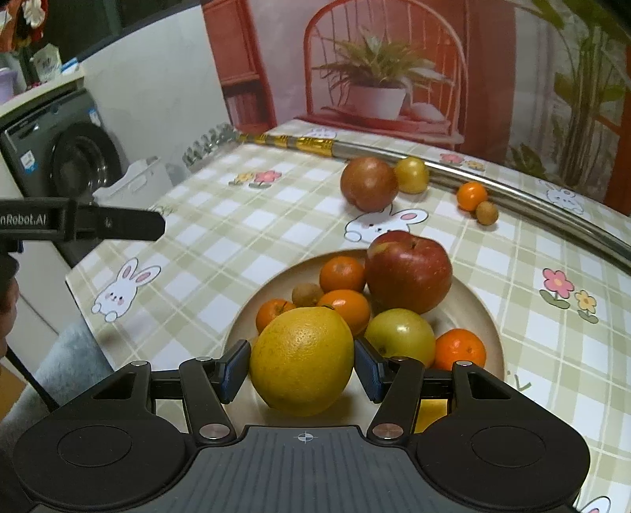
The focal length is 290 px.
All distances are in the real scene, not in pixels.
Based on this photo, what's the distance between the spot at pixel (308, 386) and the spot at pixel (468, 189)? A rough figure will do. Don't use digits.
thirty centimetres
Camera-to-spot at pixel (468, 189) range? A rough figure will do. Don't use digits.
twenty-nine centimetres
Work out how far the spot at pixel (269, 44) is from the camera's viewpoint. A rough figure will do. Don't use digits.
sixty-two centimetres
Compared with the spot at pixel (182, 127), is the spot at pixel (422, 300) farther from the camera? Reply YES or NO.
NO
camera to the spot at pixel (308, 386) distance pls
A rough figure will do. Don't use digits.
eleven centimetres
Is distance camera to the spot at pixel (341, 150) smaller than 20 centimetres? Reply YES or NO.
NO
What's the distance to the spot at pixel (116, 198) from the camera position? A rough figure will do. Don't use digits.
ninety-six centimetres
